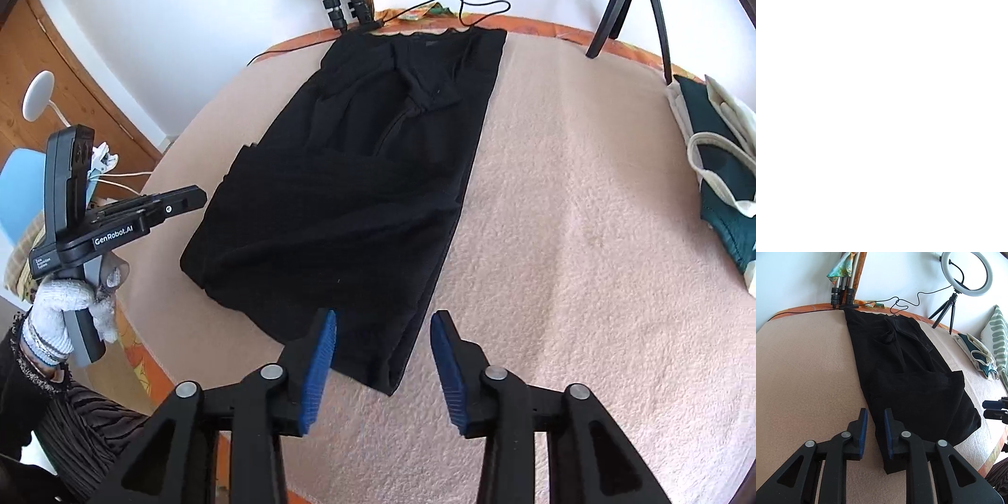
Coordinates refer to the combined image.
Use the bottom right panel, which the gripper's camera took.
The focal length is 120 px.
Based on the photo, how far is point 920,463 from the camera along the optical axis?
50mm

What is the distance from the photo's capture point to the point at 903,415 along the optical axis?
14.6 cm

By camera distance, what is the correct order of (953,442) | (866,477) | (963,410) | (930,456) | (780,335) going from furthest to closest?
(780,335), (963,410), (953,442), (866,477), (930,456)

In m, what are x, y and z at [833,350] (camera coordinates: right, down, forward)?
(-0.091, -0.052, 0.208)

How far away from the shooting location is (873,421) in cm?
14.7

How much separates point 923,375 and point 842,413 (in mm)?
144

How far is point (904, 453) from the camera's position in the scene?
63 mm

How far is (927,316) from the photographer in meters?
0.526

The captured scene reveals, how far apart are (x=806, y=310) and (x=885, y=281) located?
0.313 meters

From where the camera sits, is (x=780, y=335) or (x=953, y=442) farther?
(x=780, y=335)

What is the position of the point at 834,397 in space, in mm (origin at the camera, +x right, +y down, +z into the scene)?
(-65, 28, 153)

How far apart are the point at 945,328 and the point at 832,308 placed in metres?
0.556

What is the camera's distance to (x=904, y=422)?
0.141 m

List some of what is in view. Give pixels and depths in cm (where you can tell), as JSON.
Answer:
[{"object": "striped cushion", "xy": [1000, 337]}, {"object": "ring light", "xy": [967, 273]}, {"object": "black garment", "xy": [907, 372], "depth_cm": 20.4}, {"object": "grey tripod", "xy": [841, 295], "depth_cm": 32.2}, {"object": "pale pink blanket", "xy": [791, 368], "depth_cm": 16.0}]

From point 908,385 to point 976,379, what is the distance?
306mm

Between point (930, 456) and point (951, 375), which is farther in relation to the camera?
point (951, 375)

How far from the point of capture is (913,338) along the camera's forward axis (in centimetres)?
28.0

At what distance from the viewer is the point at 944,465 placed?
4.6 centimetres
